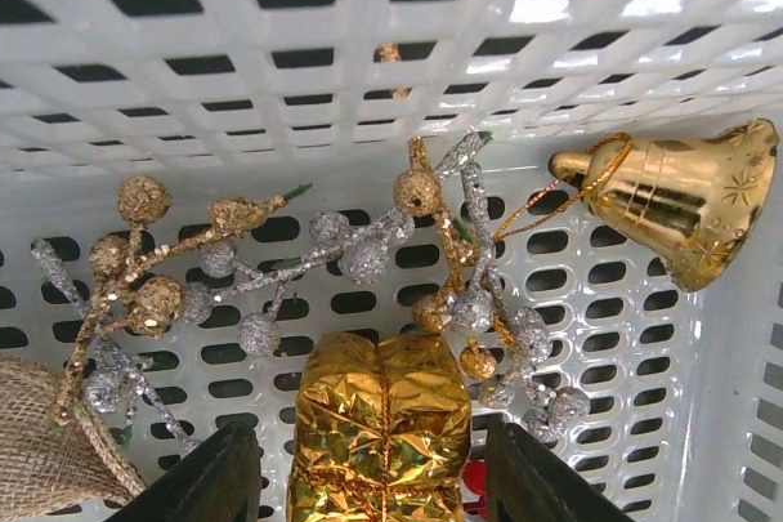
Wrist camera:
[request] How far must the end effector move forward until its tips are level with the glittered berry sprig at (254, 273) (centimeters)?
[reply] 2.3 centimeters.
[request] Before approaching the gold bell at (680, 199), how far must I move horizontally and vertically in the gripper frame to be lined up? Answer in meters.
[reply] Right by 0.058 meters, then up by 0.043 meters.
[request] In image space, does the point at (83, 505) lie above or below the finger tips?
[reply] Below.
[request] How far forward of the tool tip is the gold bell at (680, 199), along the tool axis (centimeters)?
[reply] 2.1 centimeters.
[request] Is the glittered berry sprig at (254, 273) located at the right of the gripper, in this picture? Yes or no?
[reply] No.
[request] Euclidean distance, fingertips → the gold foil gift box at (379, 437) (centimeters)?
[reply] 0.5 centimeters.
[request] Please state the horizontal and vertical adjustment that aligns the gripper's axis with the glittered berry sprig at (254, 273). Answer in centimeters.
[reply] Left by 2.5 centimeters, then up by 2.6 centimeters.
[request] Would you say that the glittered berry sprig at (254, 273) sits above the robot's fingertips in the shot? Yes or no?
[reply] Yes.
